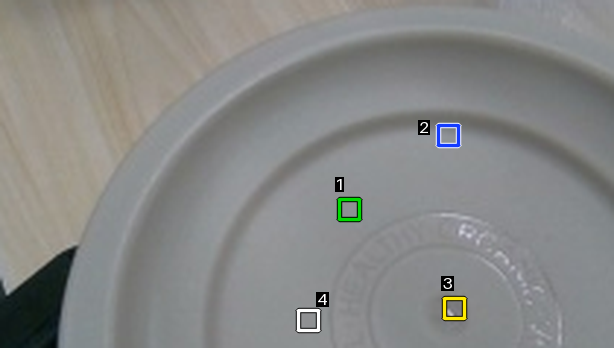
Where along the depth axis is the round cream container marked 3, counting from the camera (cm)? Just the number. 7.4
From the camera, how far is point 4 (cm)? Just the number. 7.4
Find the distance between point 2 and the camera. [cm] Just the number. 8.1
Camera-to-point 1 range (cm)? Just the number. 7.9
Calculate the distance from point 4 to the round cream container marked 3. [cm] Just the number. 1.7
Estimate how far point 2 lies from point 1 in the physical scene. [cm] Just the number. 1.6
